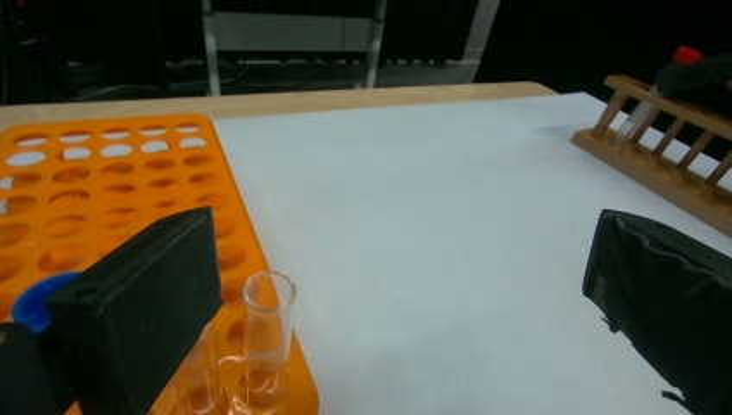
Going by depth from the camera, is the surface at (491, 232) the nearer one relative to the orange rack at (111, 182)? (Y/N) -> N
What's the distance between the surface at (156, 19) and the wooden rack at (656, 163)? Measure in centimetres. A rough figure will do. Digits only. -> 156
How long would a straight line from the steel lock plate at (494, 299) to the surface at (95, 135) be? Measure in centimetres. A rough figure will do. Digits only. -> Not in view
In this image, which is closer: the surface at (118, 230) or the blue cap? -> blue cap
